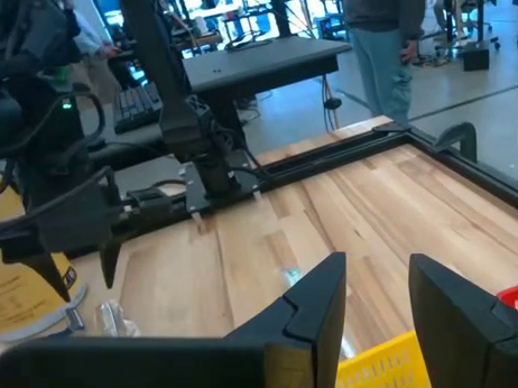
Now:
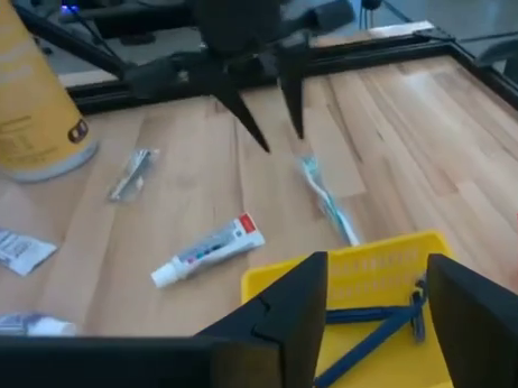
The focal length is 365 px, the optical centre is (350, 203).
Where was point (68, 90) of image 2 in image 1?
hidden
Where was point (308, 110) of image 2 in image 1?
[288, 218]
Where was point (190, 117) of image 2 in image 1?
[175, 244]
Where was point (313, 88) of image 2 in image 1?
[289, 196]
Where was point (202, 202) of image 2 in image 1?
[194, 332]
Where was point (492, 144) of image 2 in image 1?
[463, 222]
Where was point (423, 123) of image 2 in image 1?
[395, 213]
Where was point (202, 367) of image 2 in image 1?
on the gripper
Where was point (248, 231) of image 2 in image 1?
hidden
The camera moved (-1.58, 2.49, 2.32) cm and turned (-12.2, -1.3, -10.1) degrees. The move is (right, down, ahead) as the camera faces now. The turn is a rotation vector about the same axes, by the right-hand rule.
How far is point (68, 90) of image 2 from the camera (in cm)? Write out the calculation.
Same point in image 1: hidden, so can't triangulate
Depth by eye ≈ 57.9 cm
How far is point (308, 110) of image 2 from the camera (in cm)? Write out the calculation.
Same point in image 1: (288, 218)
Lens distortion: small
Corrected for the turn = (288, 218) rotated by (12.2, 1.3, 10.1) degrees = (301, 130)
Disparity in y = 130 - 110 = 20 px
Pixels from centre = 130 - 203 = -73 px
Depth = (focal length · move down - pixels from centre · move ahead) / disparity = (365 · 2.49 - (-73) · 2.32) / 20 = (908.85 - (-169.36)) / 20 = 1078.21 / 20 = 53.9 cm
